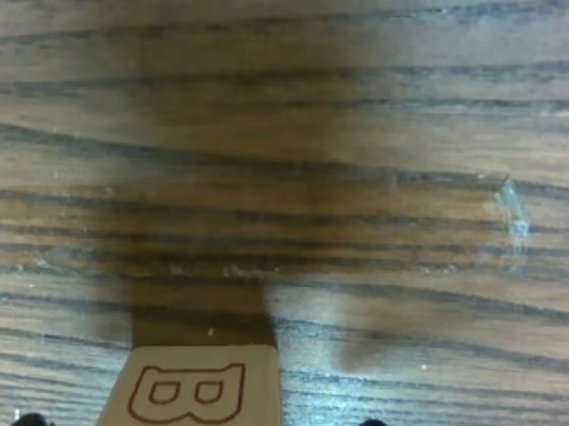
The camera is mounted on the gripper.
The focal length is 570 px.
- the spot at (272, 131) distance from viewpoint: 97 mm.
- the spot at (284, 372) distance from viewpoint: 111 mm.
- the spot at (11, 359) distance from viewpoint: 111 mm.
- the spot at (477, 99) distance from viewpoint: 96 mm.
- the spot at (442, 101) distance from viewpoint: 96 mm.
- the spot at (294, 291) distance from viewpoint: 106 mm.
